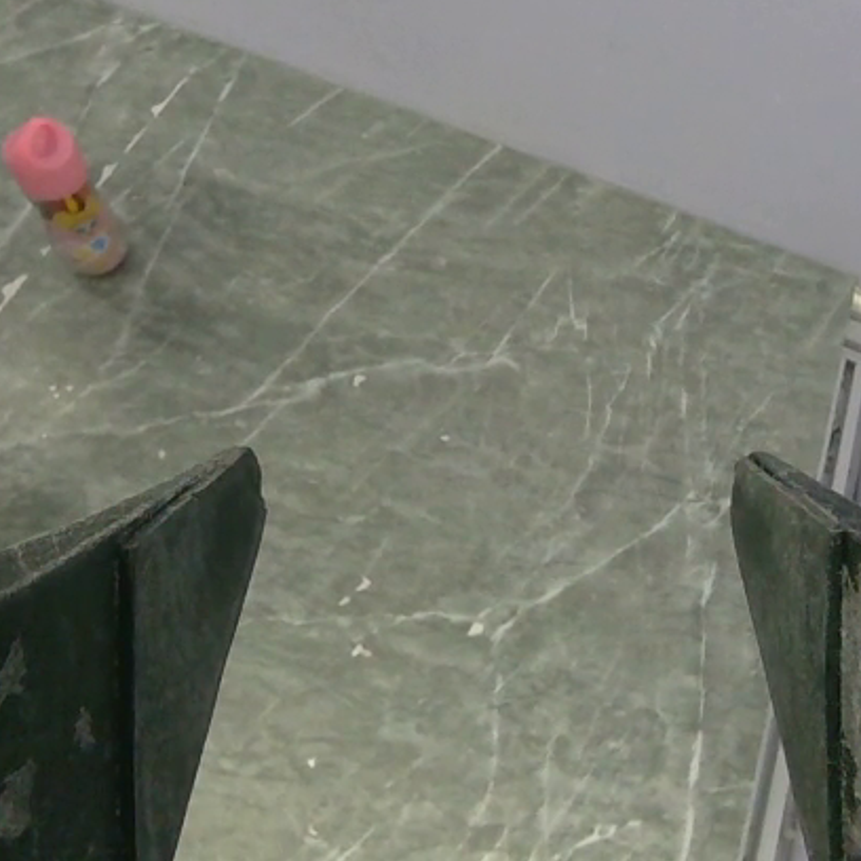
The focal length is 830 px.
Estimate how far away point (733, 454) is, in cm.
61.2
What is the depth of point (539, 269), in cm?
66.5
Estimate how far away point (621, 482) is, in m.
0.591
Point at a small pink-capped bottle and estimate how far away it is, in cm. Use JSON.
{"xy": [45, 161], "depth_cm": 50.8}
